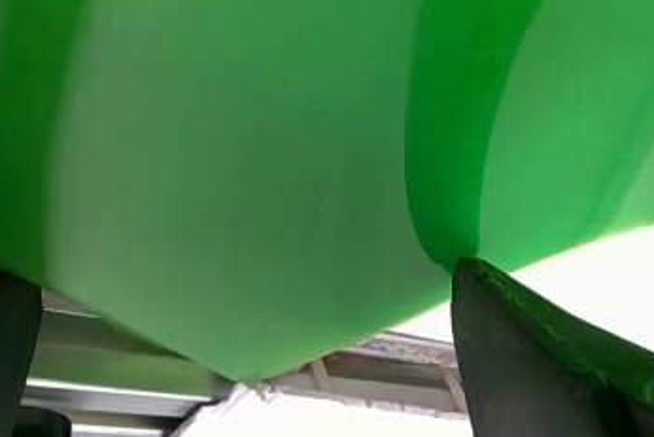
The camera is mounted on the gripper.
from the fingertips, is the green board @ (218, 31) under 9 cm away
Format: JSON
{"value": true}

